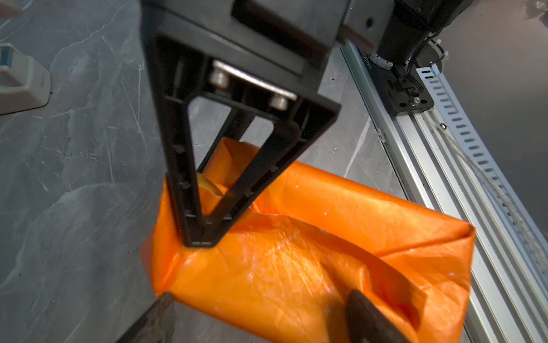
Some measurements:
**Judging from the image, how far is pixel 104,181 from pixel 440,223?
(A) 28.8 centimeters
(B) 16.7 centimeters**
A

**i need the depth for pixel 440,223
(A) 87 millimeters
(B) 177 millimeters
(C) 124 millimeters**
C

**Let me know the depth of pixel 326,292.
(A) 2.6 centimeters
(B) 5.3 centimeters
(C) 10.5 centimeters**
C

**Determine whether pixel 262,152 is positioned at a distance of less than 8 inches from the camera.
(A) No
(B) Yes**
B

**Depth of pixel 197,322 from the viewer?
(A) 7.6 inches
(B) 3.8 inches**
A

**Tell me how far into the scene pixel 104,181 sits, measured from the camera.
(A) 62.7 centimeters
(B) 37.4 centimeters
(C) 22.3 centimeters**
C

